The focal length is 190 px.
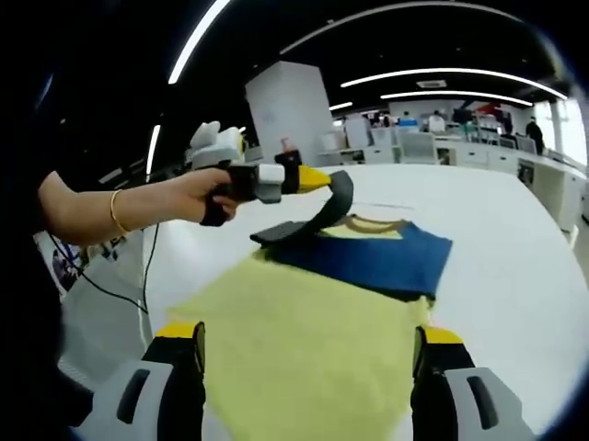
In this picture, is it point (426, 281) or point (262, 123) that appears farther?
point (262, 123)

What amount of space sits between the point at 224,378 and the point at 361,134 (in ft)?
8.789

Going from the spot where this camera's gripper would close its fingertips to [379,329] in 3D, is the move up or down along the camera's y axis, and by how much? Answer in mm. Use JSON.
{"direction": "down", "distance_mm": 46}

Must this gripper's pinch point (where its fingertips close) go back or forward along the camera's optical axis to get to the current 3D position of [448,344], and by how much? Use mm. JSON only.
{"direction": "back", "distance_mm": 62}

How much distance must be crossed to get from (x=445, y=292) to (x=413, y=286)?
0.160 feet

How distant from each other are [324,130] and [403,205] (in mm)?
3230

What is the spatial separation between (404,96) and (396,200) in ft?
23.018

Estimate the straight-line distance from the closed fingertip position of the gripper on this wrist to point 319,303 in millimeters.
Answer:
123

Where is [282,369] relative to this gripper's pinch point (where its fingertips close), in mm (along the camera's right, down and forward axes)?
(-36, 84, 41)

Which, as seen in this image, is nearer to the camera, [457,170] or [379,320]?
[379,320]

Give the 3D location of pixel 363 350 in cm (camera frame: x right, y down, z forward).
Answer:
(5.9, 11.6, 16.9)

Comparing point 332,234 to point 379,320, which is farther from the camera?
point 332,234

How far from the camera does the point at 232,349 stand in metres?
0.202

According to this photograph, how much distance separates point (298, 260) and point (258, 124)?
3568 millimetres

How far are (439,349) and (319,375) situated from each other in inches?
5.21

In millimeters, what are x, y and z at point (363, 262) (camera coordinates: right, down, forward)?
(88, 39, 291)

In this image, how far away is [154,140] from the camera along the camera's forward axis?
3.138 meters

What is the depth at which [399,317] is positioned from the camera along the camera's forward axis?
0.191m

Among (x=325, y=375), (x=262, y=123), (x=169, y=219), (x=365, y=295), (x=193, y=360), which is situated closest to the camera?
(x=193, y=360)

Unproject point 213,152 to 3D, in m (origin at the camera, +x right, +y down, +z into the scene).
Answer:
(-0.114, -0.103, 0.205)

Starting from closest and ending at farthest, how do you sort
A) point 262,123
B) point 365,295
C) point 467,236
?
point 365,295 < point 467,236 < point 262,123

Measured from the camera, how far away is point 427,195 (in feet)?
1.562

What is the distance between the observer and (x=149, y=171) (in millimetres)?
3823

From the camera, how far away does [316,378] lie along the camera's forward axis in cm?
15.3

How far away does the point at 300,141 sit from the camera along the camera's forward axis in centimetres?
284.1

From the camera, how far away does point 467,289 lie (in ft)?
0.603

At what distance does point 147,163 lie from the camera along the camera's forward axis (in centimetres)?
366.5
